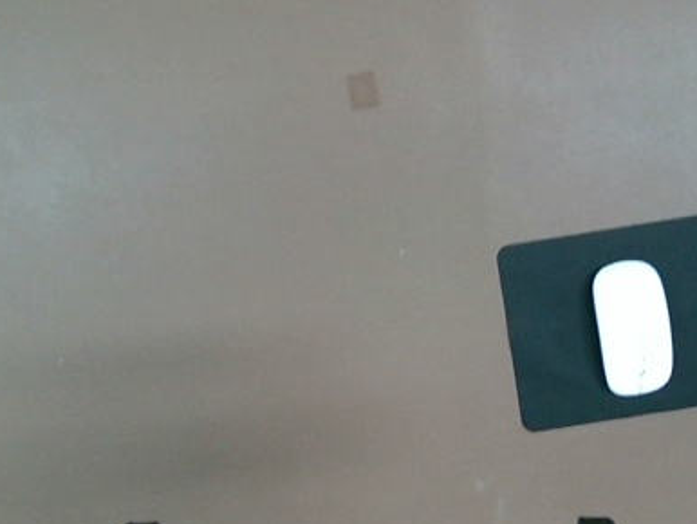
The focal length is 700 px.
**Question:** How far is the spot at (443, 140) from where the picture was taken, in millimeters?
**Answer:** 577 mm

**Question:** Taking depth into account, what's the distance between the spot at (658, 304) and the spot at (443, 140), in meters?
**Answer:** 0.227 m

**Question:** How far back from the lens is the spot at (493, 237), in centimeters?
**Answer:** 58.0 cm

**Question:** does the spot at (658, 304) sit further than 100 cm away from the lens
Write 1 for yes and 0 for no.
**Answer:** 0

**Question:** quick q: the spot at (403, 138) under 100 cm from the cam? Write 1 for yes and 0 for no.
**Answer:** 1

